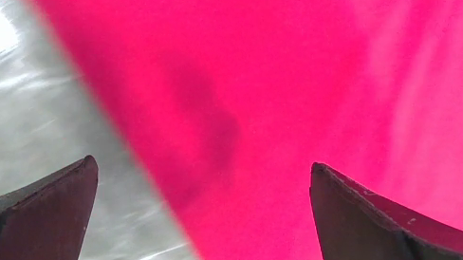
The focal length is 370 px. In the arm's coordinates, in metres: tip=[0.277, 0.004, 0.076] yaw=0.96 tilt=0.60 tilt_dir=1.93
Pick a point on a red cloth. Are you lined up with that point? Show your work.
Red cloth: at (254, 36)
Going straight down, the gripper lands at: (165, 114)
Offset right in the picture ≈ 0.051 m
Offset up in the picture ≈ 0.041 m
Picture right, in the arm's axes = (cos(yaw), sin(yaw)) = (cos(0.96), sin(0.96)) = (0.574, 0.819)
Picture up, in the arm's axes = (-sin(yaw), cos(yaw)) = (-0.819, 0.574)
Move = offset right × picture right + offset up × picture up = 0.051 × (0.574, 0.819) + 0.041 × (-0.819, 0.574) = (-0.004, 0.065) m
Goal = tip + move = (0.277, 0.004) + (-0.004, 0.065) = (0.273, 0.069) m
Length of the move = √((-0.004)² + 0.065²) = 0.065 m
Lined up (within 0.02 m)? 0.065 ≥ 0.02, so no
